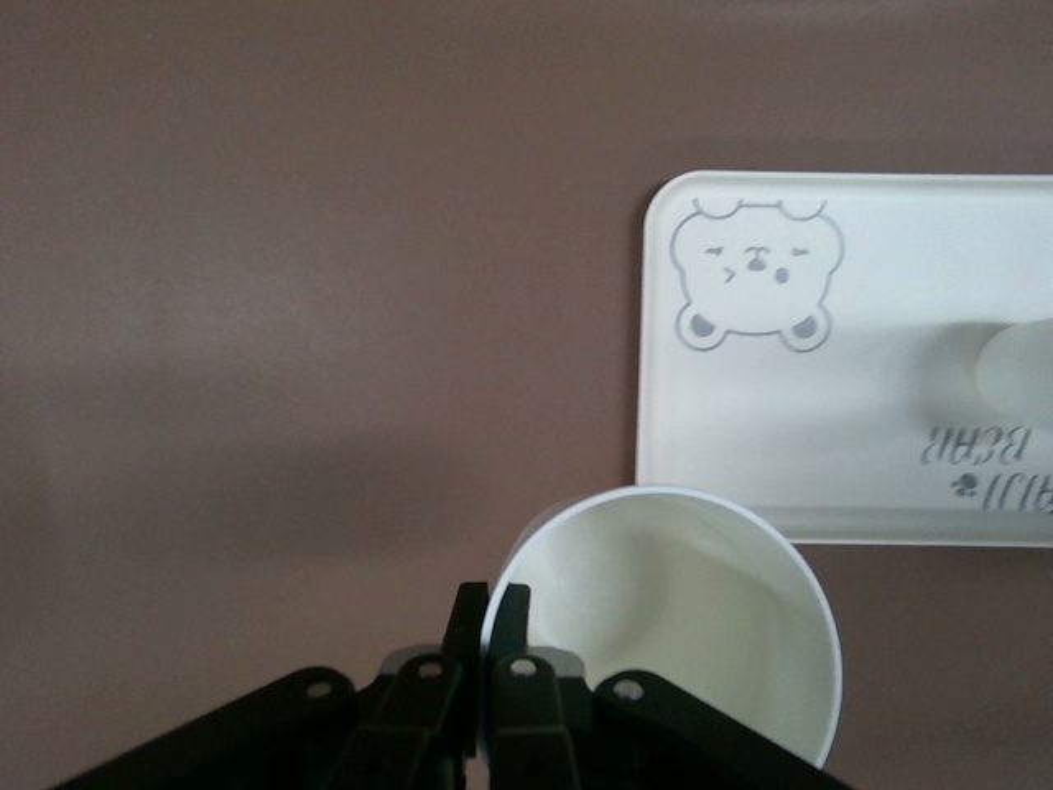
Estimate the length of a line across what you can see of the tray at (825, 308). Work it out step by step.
Real size ≈ 22.3 cm
Edges: (844, 542), (849, 175)
Apparent size = sqrt((849 - 844)^2 + (542 - 175)^2) = 367 px
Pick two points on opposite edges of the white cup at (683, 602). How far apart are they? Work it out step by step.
Real size ≈ 7.6 cm
Edges: (517, 544), (840, 657)
Apparent size = sqrt((840 - 517)^2 + (657 - 544)^2) = 342 px
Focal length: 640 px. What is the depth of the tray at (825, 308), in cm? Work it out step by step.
Depth = focal length * real size / apparent size = 640 * 22.3 / 367 = 38.9 cm
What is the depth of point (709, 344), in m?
0.387
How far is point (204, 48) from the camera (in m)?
0.375
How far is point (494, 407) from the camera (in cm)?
39.6
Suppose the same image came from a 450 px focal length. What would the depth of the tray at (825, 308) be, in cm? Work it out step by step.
Depth = focal length * real size / apparent size = 450 * 22.3 / 367 = 27.3 cm
